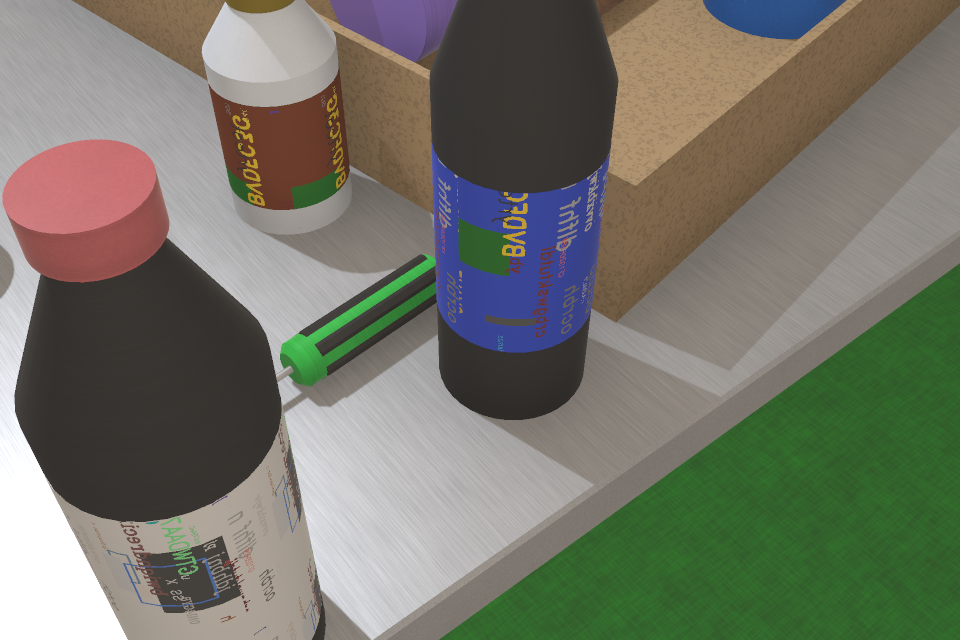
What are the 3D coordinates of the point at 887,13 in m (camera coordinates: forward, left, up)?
(0.529, -0.207, 0.155)

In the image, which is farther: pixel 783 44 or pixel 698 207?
pixel 783 44

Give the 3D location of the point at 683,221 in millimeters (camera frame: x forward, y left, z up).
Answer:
(451, -88, 43)

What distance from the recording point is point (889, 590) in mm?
1263

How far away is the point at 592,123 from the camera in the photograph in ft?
1.045

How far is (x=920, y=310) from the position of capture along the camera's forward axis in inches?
62.59

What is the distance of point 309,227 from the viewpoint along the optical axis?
485 millimetres

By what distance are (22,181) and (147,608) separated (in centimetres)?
12.4

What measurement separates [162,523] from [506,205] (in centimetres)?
14.6

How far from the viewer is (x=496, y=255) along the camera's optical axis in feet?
1.144

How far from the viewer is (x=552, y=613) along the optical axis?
1.240 metres

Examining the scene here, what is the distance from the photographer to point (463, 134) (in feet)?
1.050

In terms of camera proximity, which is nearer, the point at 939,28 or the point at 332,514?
the point at 332,514

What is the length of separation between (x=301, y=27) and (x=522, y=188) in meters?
0.155

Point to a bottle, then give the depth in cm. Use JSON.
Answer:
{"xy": [156, 410], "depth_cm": 22.8}

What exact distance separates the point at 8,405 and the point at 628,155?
1.005ft

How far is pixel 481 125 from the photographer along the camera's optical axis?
0.313 meters

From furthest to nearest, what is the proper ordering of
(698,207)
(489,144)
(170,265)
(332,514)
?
(698,207), (332,514), (489,144), (170,265)
